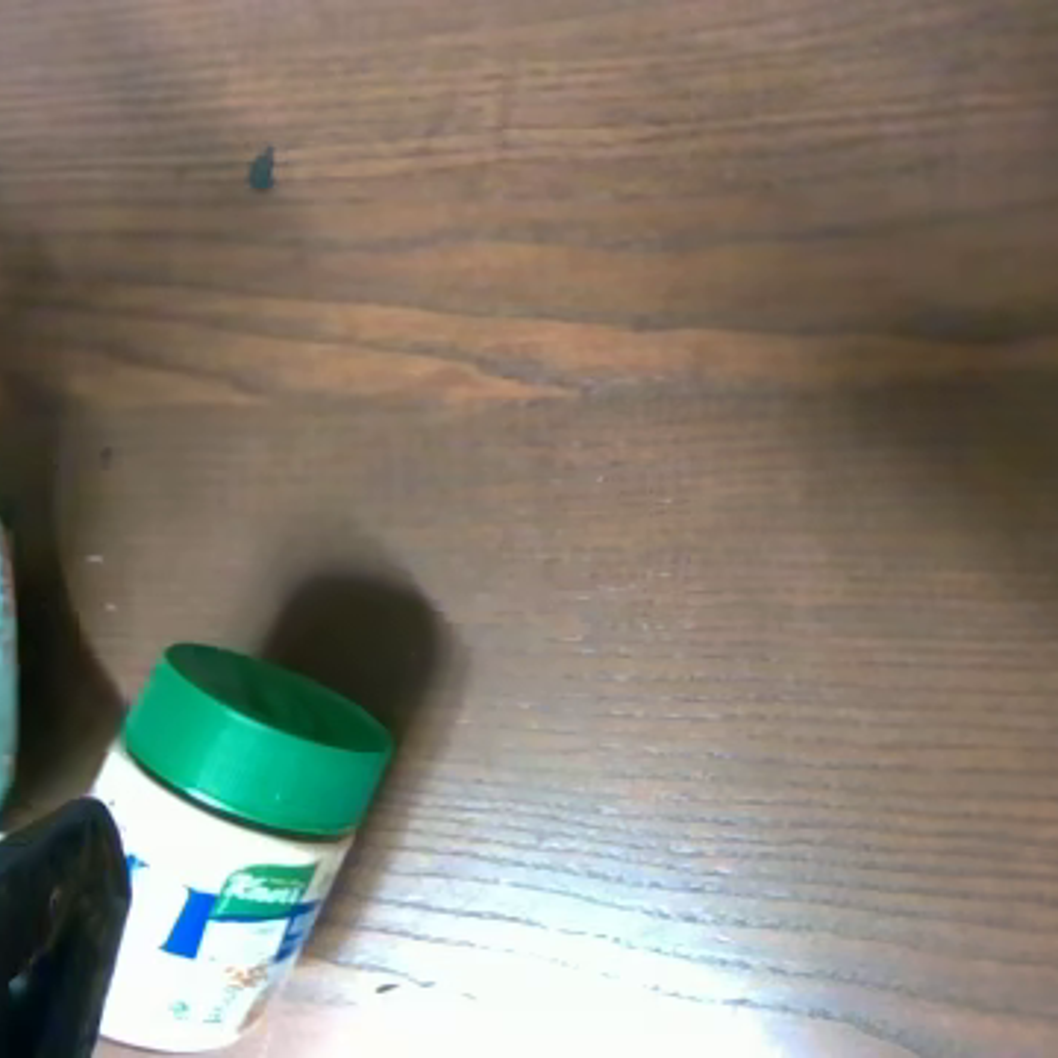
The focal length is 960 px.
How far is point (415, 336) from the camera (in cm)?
30.4
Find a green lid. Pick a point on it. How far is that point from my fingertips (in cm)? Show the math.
Where the fingertips would meet: pixel (585, 875), depth ≈ 9.5 cm
Green lid: pixel (254, 739), depth ≈ 22.6 cm
Ahead = object depth - fingertip depth = 22.6 - 9.5 = 13.1 cm
Right of the fingertips ≈ -7.9 cm
Down from the fingertips ≈ 1.6 cm
Total distance = √(ahead² + right² + down²) = √(13.1² + (-7.9)² + 1.6²) = 15.4 cm
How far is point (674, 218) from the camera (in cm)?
29.2
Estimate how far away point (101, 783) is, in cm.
23.3
